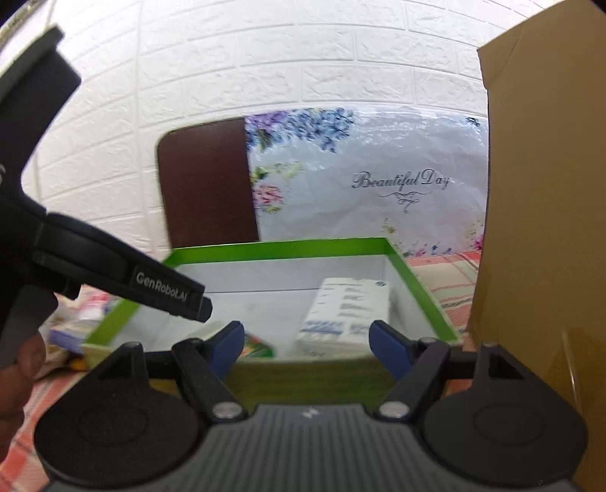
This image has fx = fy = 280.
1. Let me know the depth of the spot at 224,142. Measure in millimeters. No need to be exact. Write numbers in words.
four hundred five millimetres
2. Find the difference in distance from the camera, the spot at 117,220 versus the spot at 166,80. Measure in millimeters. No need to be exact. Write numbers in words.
eighty-one millimetres
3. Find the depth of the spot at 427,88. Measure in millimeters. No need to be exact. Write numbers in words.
three hundred ninety-nine millimetres
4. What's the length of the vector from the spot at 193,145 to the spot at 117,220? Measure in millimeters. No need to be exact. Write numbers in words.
two hundred twenty-three millimetres
